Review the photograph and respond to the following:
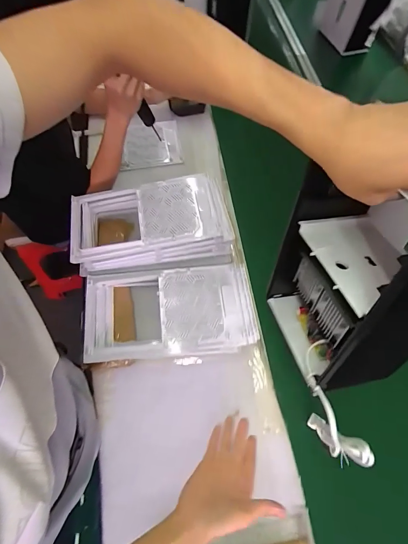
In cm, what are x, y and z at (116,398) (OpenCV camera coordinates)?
(-19.7, 28.3, 69.7)

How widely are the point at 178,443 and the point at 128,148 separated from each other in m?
0.883

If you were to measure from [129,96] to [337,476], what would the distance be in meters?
1.076

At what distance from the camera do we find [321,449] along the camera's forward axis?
869mm

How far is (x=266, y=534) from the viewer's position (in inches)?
22.81

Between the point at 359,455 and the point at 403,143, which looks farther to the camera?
the point at 359,455

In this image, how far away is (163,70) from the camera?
0.295 metres

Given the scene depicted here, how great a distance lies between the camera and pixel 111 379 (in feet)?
2.325

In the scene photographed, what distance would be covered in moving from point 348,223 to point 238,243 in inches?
15.34

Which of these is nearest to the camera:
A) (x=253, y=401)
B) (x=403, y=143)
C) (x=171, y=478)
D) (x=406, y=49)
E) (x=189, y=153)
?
(x=403, y=143)

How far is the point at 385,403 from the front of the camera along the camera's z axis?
87.3 centimetres

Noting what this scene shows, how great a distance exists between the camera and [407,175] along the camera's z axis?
0.848 ft

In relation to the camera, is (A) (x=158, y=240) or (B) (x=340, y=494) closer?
(A) (x=158, y=240)

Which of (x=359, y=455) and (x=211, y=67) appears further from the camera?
(x=359, y=455)

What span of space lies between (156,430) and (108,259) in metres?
0.390

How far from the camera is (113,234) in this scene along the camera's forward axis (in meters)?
0.879

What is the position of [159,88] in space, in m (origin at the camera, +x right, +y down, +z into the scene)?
(-0.045, -0.187, 0.316)

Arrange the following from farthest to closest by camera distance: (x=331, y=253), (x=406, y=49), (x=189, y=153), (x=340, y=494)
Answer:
(x=406, y=49), (x=189, y=153), (x=340, y=494), (x=331, y=253)

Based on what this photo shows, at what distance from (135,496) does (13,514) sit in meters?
0.422

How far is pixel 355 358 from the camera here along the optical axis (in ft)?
1.577

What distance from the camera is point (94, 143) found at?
1.072 meters

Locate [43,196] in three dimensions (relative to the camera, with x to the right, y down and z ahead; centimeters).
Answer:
(-43.6, -20.5, 84.5)

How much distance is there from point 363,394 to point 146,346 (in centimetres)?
67.4
